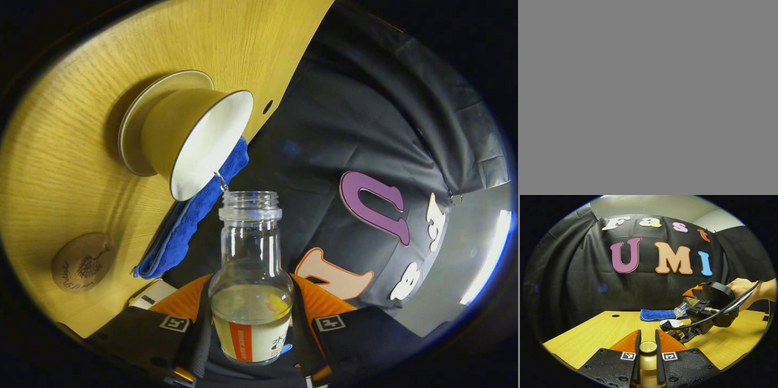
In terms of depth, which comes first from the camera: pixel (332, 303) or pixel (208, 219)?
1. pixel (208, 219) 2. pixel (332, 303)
2
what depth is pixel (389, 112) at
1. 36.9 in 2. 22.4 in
2
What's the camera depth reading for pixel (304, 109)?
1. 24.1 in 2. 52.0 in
1
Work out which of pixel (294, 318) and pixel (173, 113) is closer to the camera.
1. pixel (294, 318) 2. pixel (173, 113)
1
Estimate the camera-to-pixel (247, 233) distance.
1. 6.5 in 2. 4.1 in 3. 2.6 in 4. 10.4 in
2
